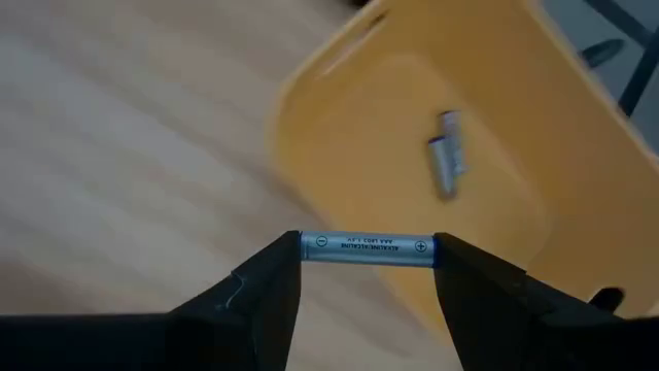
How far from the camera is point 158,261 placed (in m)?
0.20

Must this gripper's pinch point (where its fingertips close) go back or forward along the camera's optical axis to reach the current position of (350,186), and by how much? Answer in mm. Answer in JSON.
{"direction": "forward", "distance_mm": 114}

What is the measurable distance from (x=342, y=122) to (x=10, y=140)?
0.20 m

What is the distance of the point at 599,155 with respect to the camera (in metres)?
0.18

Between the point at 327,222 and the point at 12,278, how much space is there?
187 mm

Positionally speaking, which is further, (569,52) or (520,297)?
(569,52)

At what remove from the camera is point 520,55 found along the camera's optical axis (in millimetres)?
175

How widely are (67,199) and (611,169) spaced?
31.5cm

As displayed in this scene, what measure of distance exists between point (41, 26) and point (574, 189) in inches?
13.50

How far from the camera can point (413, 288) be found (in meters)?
0.22

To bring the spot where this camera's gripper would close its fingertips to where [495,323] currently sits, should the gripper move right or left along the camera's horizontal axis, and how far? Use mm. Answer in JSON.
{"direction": "right", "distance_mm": 24}

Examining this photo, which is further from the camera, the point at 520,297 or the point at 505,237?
the point at 505,237

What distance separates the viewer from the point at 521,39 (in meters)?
0.17

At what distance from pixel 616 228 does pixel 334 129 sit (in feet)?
0.60

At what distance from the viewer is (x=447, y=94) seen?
23.1 centimetres

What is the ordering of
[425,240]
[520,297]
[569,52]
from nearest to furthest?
1. [520,297]
2. [425,240]
3. [569,52]

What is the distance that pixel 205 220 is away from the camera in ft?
0.69

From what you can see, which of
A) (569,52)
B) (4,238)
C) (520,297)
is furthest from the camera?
(4,238)

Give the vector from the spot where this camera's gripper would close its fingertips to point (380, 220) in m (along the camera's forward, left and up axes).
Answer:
(0.117, -0.022, -0.003)

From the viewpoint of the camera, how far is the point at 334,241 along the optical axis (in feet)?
0.33

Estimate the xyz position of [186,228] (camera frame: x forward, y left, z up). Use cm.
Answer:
(20.8, 9.1, -2.5)

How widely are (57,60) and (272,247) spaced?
203mm

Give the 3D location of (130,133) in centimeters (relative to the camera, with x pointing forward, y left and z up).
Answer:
(20.3, 12.3, 3.3)

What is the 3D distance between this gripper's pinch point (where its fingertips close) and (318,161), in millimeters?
118

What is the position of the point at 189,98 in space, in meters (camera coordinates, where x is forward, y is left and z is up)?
(0.209, 0.089, 0.056)

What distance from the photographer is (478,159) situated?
23.6 centimetres

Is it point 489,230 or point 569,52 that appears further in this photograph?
point 489,230
